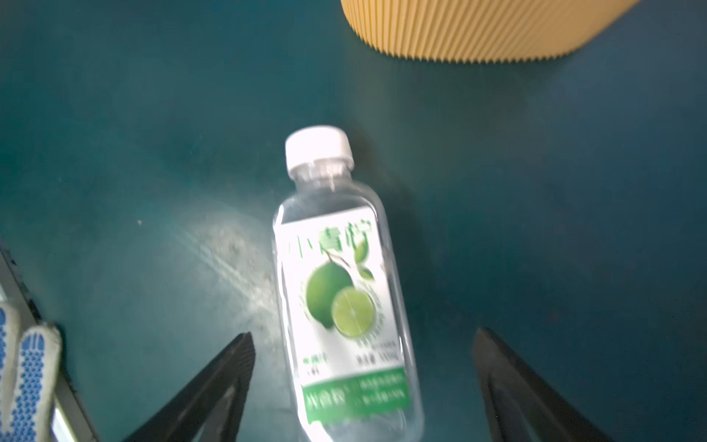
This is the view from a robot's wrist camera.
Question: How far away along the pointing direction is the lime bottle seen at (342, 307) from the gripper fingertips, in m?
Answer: 0.022

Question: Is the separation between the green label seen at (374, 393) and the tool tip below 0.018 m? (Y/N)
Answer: N

